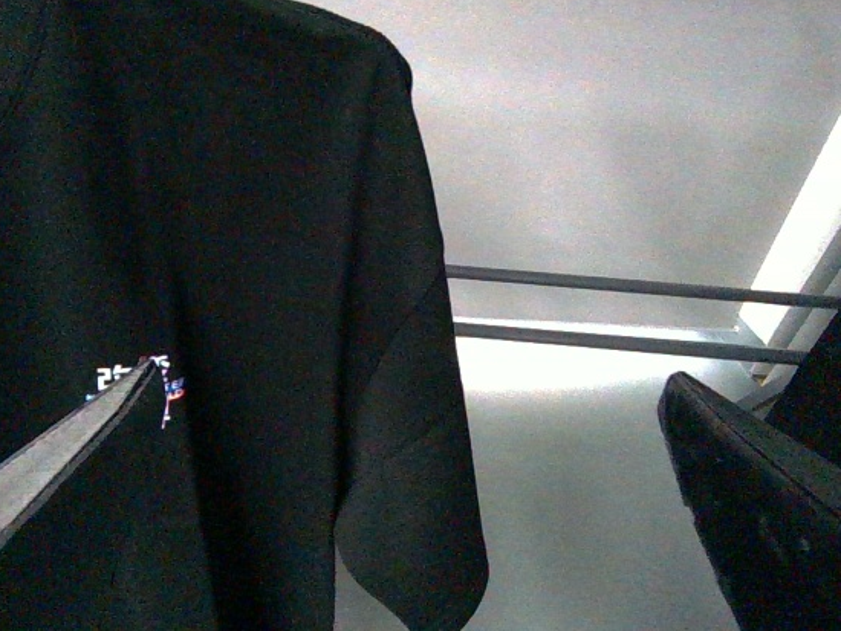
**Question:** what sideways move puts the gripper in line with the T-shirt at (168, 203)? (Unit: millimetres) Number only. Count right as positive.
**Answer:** -86

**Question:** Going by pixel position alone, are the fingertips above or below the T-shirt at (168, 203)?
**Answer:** Below

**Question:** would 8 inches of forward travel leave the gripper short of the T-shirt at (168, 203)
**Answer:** No

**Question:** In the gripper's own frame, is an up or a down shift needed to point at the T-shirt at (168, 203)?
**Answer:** down

